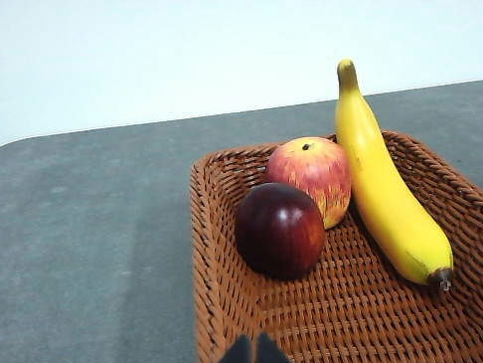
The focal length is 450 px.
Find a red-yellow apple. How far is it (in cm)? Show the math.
Location: (311, 164)
Edge pixels: (280, 146), (349, 200)
Apparent span = √((349 - 280)² + (200 - 146)²) = 88 px
Real span ≈ 6.9 cm
Depth = focal length · real span / apparent span = 450 · 6.9 / 88 = 35.3 cm
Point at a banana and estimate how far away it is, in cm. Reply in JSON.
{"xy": [406, 233], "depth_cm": 29.9}
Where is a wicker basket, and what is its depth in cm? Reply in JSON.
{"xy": [412, 360], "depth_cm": 25.6}
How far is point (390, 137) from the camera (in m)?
0.402
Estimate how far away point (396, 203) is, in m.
0.325
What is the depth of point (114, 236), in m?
0.413
